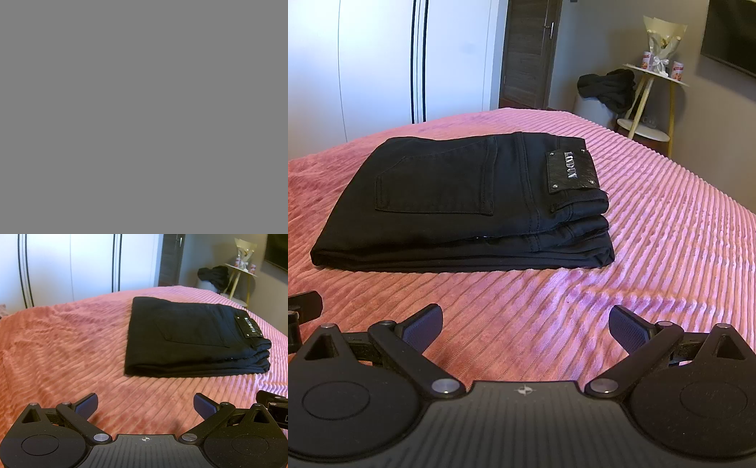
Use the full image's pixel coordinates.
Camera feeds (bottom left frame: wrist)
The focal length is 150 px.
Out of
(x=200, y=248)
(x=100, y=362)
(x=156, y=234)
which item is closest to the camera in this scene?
(x=100, y=362)

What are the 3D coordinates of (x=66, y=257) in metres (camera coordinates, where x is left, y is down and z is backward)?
(0.734, -0.898, -1.080)

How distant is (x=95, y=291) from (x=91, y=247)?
0.490 m

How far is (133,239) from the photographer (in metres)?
1.272

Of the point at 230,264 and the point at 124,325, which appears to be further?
the point at 230,264

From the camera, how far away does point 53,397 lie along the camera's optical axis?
0.697 feet

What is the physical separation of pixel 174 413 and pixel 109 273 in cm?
155.5

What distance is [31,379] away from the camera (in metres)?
0.236

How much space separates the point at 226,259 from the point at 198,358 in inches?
105.32

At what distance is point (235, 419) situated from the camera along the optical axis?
7.9 cm

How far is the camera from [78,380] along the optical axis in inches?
9.78

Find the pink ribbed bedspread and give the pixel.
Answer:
(64,349)

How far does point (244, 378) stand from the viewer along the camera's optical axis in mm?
264

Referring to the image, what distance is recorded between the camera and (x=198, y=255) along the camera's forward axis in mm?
2432

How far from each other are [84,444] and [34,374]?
27.7 cm

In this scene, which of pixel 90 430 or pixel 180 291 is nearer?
pixel 90 430

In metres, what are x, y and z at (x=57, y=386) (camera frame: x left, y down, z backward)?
(0.156, 0.062, -0.232)

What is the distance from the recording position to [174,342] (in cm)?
28.3
